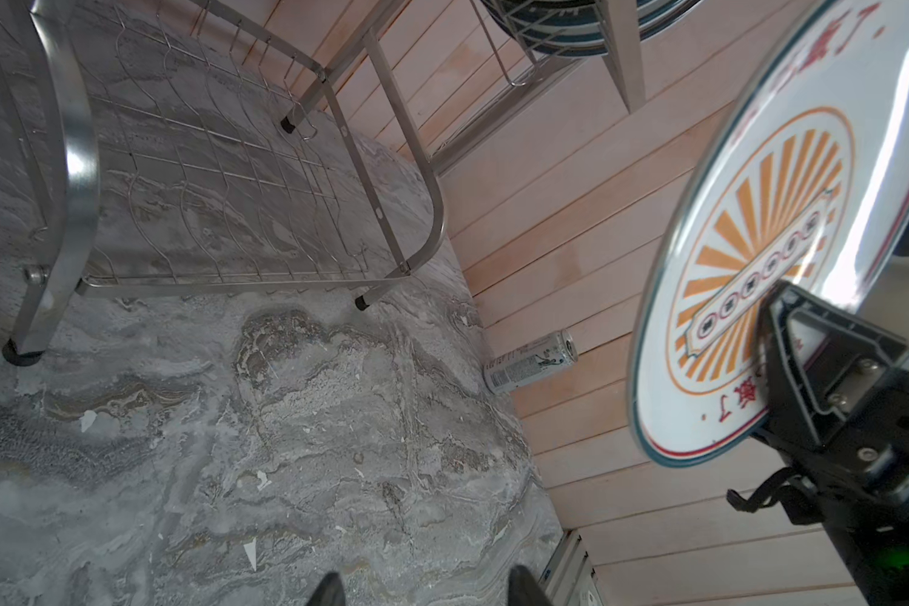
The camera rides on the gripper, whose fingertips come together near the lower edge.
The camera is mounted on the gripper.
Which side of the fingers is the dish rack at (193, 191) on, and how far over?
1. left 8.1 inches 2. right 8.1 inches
1
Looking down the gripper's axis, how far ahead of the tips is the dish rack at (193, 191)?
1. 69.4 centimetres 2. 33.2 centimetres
2
